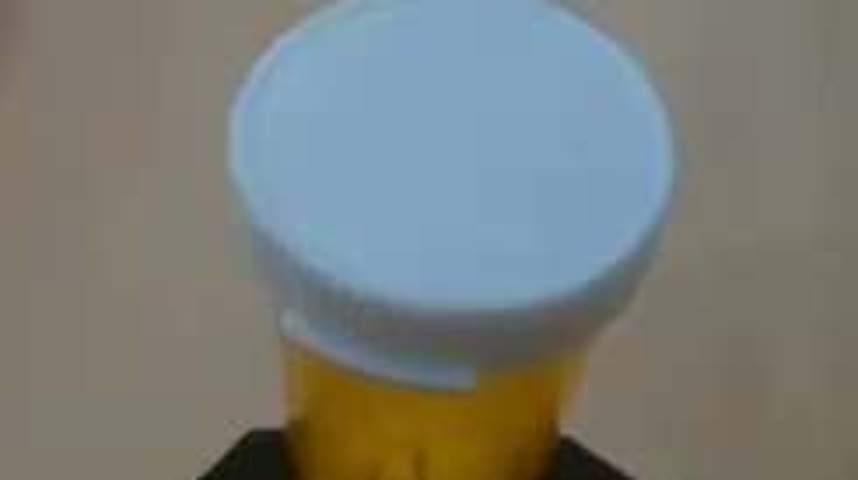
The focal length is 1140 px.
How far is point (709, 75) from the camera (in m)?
0.15
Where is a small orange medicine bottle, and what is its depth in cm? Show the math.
Position in the image: (453, 134)
Opposite edges: (285, 340), (646, 271)
Span in pixels = √((646 - 285)² + (340 - 271)²) = 368 px
Physical span ≈ 2.2 cm
Depth = focal length × physical span / span in pixels = 1140 × 2.2 / 368 = 6.8 cm
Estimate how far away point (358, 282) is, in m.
0.06
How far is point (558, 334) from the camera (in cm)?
6.4
